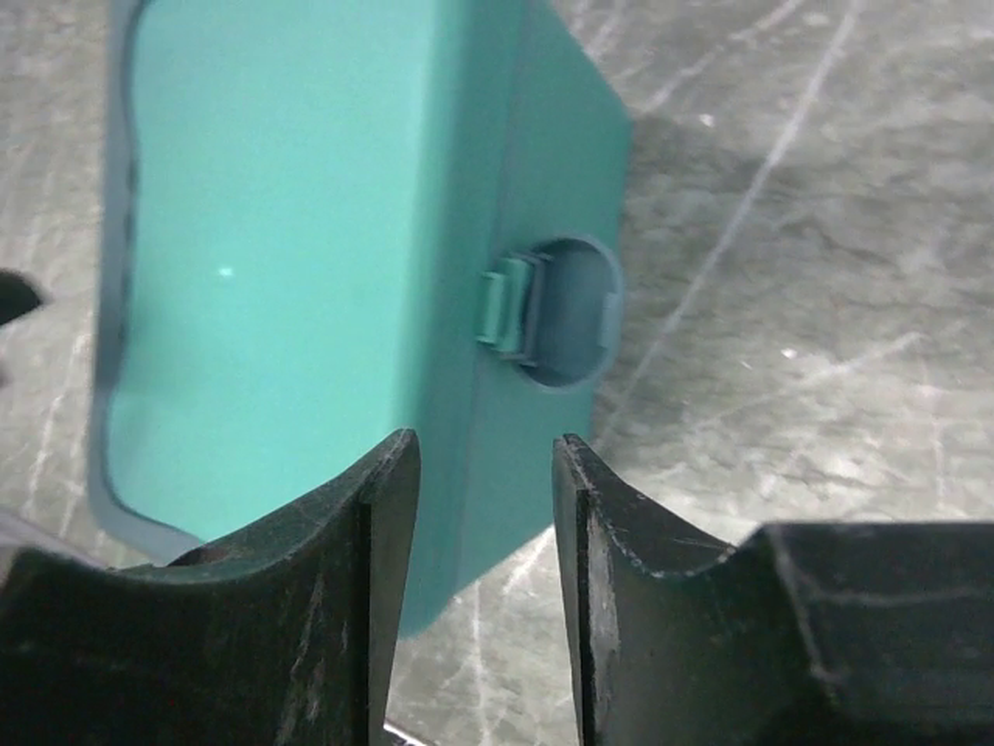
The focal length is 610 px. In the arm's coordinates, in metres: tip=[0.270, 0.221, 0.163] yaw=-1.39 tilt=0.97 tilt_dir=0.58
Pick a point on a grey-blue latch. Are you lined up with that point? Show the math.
Grey-blue latch: at (553, 299)
Where the gripper would land if lowered straight down: (662, 399)
Offset right in the picture ≈ -0.005 m
Offset up in the picture ≈ 0.038 m
Picture right, in the arm's axes = (cos(yaw), sin(yaw)) = (cos(-1.39), sin(-1.39)) = (0.180, -0.984)
Picture up, in the arm's axes = (-sin(yaw), cos(yaw)) = (0.984, 0.180)
Move = offset right × picture right + offset up × picture up = -0.005 × (0.180, -0.984) + 0.038 × (0.984, 0.180) = (0.036, 0.012) m
New position = tip + move = (0.270, 0.221) + (0.036, 0.012) = (0.306, 0.233) m
Length of the move = √(0.036² + 0.012²) = 0.038 m
Lined up (within 0.02 m)? 0.038 ≥ 0.02, so no
